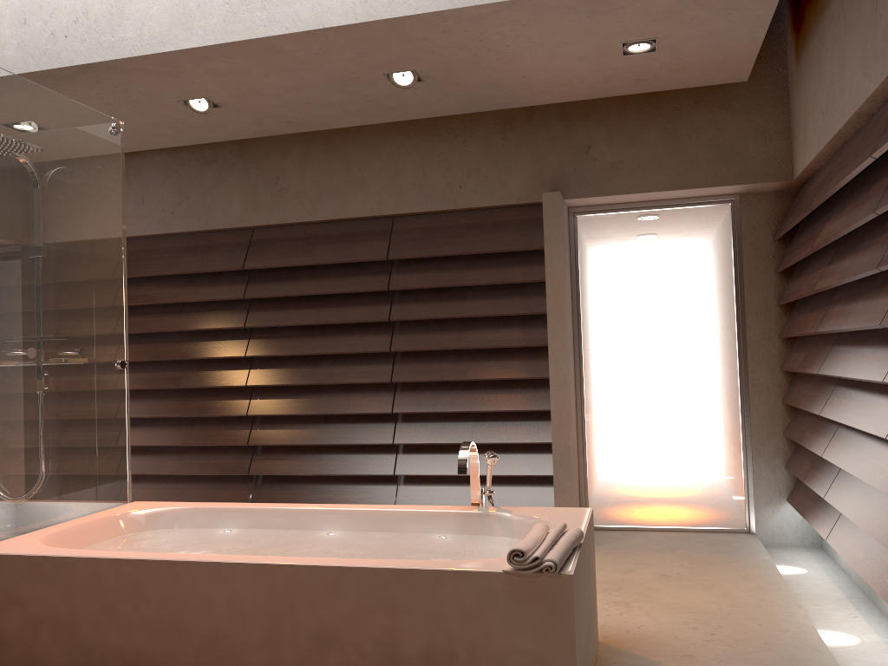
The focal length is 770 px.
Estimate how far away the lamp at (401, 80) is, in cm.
385.8
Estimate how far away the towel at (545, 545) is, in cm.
223.4
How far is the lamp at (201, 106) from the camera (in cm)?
414.1
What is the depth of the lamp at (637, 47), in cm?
357.6
